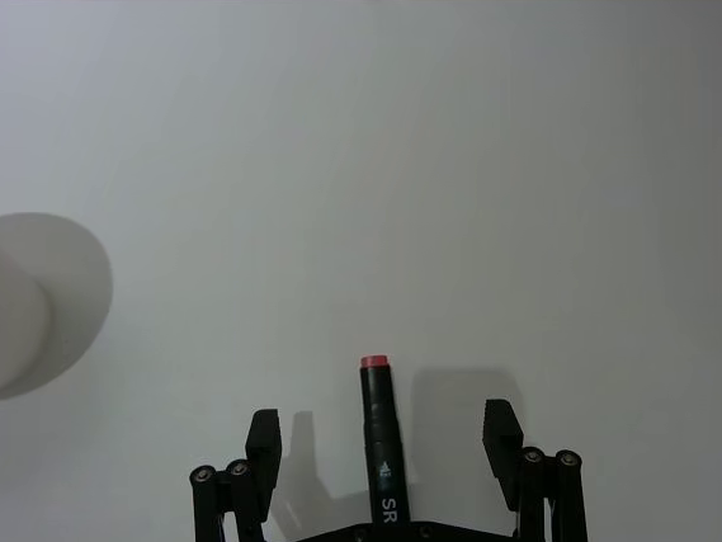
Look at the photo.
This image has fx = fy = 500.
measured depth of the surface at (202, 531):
12.8 centimeters
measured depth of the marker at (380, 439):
21.7 centimeters
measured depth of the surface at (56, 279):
25.4 centimeters
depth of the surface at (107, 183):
27.6 centimeters
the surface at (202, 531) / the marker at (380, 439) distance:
10.2 centimeters
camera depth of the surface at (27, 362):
23.7 centimeters
